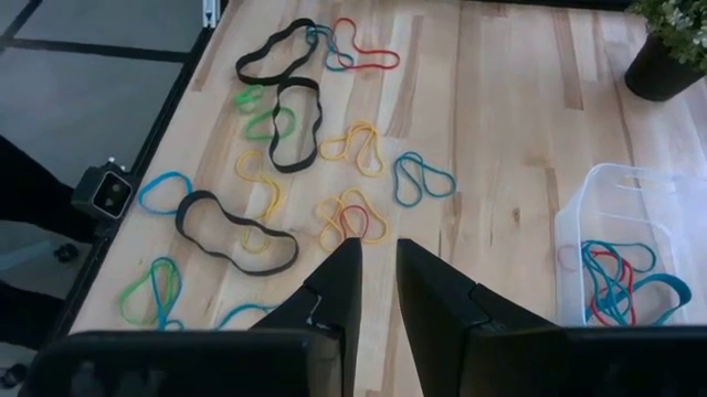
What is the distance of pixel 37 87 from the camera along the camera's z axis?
165.9cm

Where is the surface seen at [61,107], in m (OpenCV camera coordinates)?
(-1.302, -0.399, 1.600)

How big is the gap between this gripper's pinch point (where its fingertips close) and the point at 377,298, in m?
0.271

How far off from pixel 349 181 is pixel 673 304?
1.150ft

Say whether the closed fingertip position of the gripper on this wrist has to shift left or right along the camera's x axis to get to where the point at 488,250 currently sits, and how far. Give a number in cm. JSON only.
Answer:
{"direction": "right", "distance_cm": 13.7}

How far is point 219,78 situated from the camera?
509mm

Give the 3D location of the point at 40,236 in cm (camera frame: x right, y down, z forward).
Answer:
(-113.0, 14.7, 129.5)

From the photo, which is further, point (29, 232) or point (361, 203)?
point (29, 232)

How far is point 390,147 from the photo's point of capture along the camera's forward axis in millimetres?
447

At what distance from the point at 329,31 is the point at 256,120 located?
7.50 inches

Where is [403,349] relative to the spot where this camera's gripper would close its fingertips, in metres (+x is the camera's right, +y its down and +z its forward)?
(0.040, 0.128, 0.234)

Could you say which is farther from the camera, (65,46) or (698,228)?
(65,46)

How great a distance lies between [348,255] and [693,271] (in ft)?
1.476

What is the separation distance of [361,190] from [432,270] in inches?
13.42

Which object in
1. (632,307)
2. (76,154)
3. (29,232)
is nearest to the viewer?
(632,307)

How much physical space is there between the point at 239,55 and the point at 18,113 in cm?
170.6

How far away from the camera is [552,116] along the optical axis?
46.0cm

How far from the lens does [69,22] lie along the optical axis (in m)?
1.863

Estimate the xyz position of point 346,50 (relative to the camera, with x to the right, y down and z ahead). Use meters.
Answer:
(-0.007, -0.214, 0.525)

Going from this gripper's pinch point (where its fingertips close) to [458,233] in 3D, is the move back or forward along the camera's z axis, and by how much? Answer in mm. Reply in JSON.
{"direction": "forward", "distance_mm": 285}

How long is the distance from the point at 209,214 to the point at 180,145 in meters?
0.112

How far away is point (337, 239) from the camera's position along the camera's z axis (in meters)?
0.396

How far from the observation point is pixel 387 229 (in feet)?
1.307

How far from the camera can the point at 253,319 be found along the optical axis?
0.360 metres

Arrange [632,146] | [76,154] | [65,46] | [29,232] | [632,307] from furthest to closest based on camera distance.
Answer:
[65,46] → [76,154] → [29,232] → [632,146] → [632,307]

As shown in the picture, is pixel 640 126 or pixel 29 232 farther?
pixel 29 232

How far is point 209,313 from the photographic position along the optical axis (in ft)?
1.194
